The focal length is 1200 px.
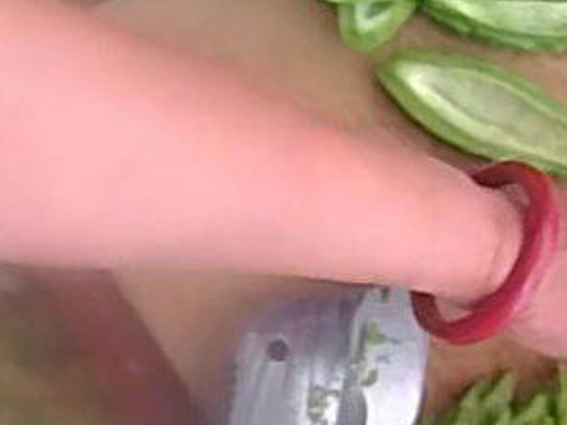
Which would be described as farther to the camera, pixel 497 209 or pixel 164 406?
pixel 164 406

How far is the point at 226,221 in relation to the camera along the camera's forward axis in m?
0.369

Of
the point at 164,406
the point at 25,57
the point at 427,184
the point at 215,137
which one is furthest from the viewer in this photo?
the point at 164,406

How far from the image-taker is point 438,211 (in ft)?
1.353

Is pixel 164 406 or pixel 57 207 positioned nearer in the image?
pixel 57 207

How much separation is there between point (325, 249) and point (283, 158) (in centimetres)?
4.3

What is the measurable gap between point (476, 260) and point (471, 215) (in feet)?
0.053

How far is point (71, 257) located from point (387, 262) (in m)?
0.112

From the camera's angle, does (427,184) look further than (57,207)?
Yes

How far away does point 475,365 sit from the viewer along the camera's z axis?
20.59 inches

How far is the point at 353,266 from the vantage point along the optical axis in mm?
407

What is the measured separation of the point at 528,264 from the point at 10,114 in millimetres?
210

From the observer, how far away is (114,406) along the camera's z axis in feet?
2.308

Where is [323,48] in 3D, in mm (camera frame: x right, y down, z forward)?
(19, -78, 565)

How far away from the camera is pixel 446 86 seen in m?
0.542

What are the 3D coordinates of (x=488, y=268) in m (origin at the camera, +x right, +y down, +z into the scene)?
(0.072, 0.019, 0.429)

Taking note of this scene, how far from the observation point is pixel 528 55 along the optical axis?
0.565 m

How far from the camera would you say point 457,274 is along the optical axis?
0.426 metres

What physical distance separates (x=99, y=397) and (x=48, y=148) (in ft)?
1.327

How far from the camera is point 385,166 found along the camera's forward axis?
0.401 meters

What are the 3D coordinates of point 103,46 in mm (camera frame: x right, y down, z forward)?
(-51, -47, 332)

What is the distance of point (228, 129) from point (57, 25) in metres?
0.060

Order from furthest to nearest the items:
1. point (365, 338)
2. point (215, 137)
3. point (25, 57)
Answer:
point (365, 338) → point (215, 137) → point (25, 57)
